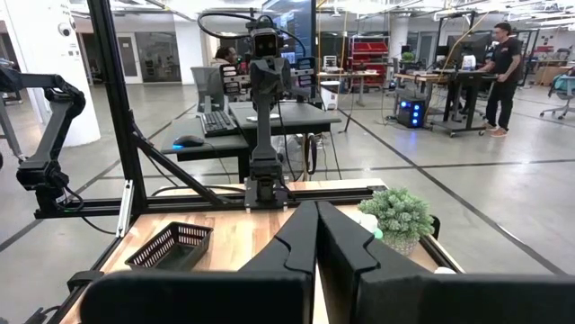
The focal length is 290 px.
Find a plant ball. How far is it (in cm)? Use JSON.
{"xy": [398, 214], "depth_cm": 59.7}
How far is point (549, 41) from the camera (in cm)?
516.0
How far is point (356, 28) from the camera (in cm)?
541.5
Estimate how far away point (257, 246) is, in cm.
69.2
